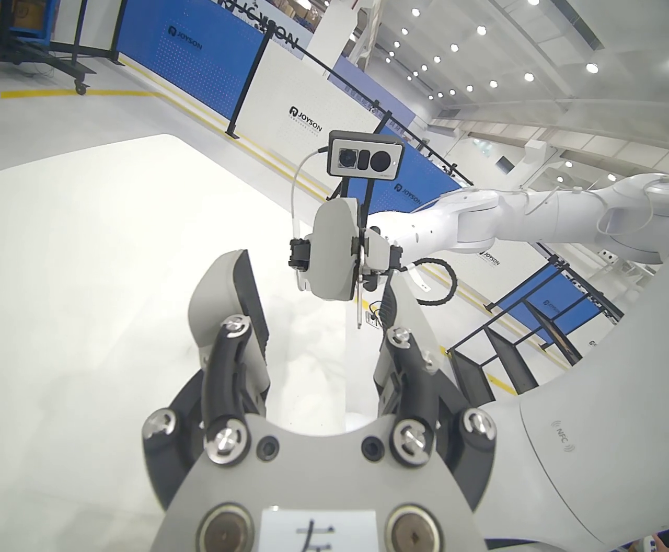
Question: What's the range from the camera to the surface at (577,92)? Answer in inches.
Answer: 159.3 inches.

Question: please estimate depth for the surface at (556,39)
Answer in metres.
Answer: 3.430 metres.

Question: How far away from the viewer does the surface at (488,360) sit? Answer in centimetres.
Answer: 228.4 centimetres.

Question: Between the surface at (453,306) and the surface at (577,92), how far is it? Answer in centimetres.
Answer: 494.9 centimetres.

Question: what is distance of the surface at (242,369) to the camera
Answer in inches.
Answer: 3.1 inches.

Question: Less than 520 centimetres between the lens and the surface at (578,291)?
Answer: Yep.

